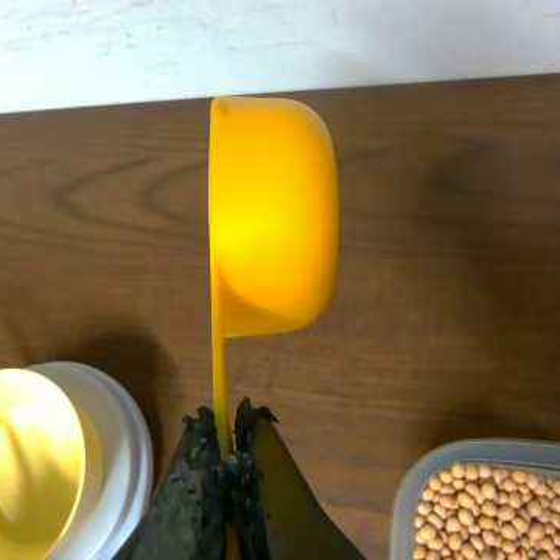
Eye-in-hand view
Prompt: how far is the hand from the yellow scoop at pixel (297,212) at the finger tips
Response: 2.1 inches

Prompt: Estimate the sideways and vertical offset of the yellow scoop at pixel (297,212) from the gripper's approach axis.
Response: 0.7 inches to the right / 1.6 inches up

